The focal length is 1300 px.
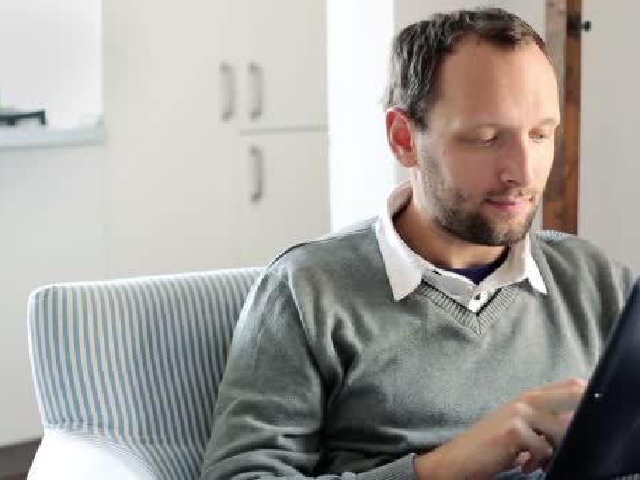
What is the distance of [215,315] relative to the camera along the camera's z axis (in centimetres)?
177

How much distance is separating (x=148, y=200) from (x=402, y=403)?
7.00 feet

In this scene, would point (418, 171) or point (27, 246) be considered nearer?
point (418, 171)

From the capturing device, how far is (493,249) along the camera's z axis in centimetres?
162

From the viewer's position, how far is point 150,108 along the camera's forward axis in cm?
354

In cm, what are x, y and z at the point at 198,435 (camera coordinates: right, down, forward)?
(-16, 26, 172)

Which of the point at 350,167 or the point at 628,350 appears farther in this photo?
the point at 350,167

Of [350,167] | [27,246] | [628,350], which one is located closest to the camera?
[628,350]

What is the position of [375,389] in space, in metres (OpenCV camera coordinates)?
(0.07, 0.18, 1.53)

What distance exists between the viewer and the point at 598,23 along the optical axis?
2.90m

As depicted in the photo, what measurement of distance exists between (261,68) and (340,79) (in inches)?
44.5

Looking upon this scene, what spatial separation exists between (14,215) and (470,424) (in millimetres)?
2039

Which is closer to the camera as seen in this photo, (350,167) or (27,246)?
(350,167)

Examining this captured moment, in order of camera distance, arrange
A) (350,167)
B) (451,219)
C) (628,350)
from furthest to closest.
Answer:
(350,167) → (451,219) → (628,350)

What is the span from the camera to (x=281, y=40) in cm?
375

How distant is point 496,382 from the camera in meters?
1.56

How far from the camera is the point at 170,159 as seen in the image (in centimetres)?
359

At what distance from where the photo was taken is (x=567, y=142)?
2254 millimetres

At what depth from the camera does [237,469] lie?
145 cm

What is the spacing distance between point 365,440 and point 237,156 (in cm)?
224

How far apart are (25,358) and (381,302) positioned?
2063mm

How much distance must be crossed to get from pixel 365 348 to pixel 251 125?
2.25m

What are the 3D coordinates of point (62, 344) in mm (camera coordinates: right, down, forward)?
(-330, 134, 1669)
